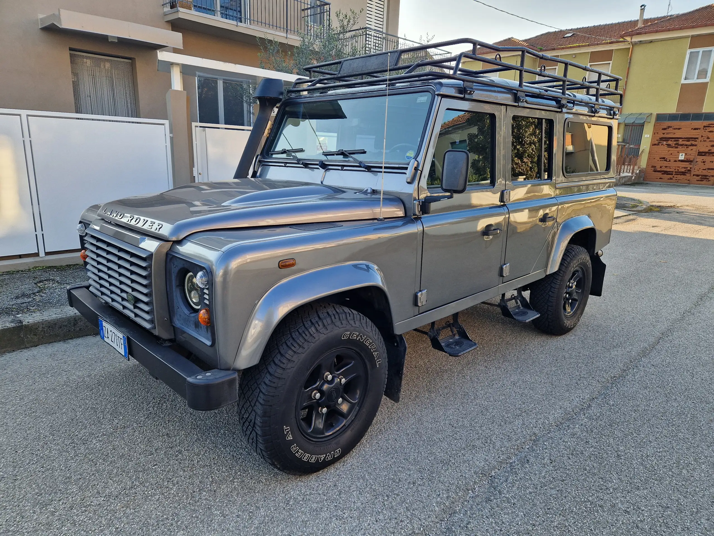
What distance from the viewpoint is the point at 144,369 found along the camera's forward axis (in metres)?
3.85

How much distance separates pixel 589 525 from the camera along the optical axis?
7.82ft

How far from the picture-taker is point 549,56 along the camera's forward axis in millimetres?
3672

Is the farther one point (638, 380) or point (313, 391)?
point (638, 380)

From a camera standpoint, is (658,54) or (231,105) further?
(658,54)

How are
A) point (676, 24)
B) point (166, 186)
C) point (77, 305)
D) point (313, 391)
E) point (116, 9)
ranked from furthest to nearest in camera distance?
point (676, 24)
point (116, 9)
point (166, 186)
point (77, 305)
point (313, 391)

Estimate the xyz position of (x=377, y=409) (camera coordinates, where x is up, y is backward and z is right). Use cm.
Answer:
(-85, -294, 12)

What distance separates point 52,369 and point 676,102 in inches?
1170

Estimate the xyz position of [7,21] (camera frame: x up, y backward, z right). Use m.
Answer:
(4.65, -9.15, -6.59)

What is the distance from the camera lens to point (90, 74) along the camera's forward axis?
410 inches

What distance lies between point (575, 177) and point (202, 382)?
12.7ft

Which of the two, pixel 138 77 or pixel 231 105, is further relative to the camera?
pixel 231 105

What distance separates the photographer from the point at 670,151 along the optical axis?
25438 millimetres

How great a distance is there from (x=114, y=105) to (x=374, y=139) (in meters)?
9.69

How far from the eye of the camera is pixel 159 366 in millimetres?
2412

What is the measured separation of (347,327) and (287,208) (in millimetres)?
734

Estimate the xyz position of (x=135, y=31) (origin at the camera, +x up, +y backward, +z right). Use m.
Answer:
(4.85, -9.98, -4.55)

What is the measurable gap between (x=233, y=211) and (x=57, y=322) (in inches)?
113

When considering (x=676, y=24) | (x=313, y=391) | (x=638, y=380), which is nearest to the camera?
(x=313, y=391)

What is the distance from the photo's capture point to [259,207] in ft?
8.75

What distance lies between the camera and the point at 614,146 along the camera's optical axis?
5.08m

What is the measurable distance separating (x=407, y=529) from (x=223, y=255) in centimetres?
156

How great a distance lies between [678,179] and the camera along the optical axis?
25.3 meters
